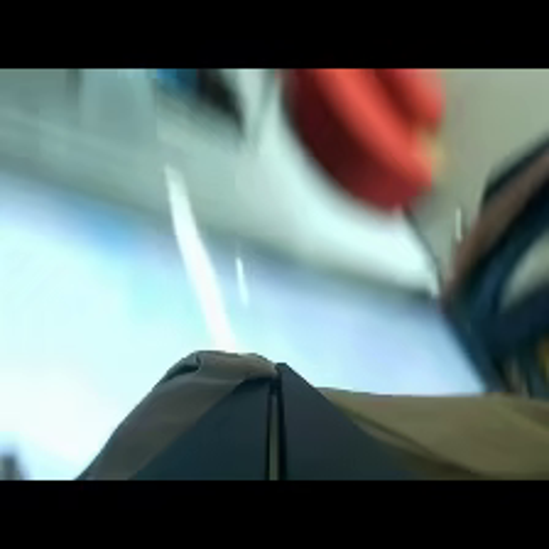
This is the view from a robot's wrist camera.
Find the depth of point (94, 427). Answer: Around 724 millimetres
